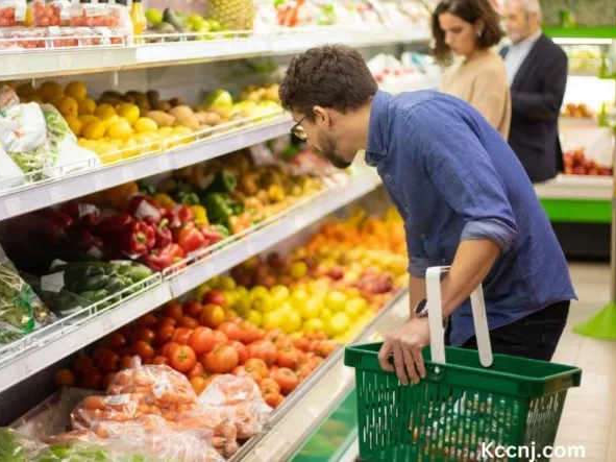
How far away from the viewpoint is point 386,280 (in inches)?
246

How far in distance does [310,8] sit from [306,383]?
2.33 meters

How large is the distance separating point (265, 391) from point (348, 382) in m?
0.45

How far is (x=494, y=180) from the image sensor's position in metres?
2.53

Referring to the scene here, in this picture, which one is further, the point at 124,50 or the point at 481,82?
the point at 481,82

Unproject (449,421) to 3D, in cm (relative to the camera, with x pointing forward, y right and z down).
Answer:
(246, 31, 41)

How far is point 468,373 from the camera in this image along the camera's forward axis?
240 centimetres

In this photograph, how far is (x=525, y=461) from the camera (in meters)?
2.43

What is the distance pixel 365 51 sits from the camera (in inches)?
341

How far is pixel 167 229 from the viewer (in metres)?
4.33

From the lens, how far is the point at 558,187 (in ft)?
30.4

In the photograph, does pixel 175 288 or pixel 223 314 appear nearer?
pixel 175 288

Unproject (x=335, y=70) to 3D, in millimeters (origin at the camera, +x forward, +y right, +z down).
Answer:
(2643, 63, -374)

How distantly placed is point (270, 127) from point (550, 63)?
7.07 ft

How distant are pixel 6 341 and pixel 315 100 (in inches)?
42.1

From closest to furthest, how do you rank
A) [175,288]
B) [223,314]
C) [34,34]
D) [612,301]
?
[34,34]
[175,288]
[223,314]
[612,301]

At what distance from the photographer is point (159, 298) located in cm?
379

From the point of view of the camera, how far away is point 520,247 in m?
2.88

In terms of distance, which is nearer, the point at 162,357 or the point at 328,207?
the point at 162,357

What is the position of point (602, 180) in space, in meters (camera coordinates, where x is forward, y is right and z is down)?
(9.17, 2.36, -0.40)

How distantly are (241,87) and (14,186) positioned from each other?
338 centimetres

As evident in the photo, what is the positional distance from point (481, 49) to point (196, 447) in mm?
2567

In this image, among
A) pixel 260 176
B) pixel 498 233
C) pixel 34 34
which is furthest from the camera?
pixel 260 176
